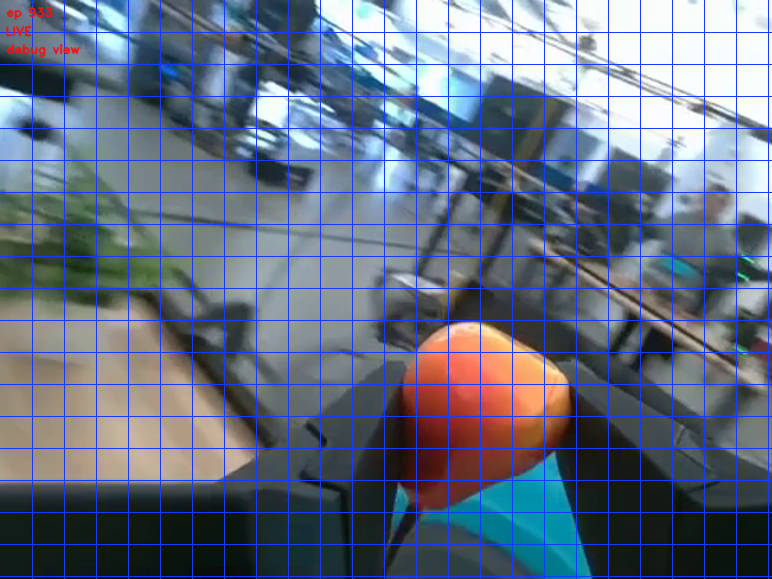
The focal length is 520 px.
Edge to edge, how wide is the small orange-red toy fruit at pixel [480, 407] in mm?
Roughly 28 mm.

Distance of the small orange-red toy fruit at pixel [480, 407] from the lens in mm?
Roughly 82 mm.

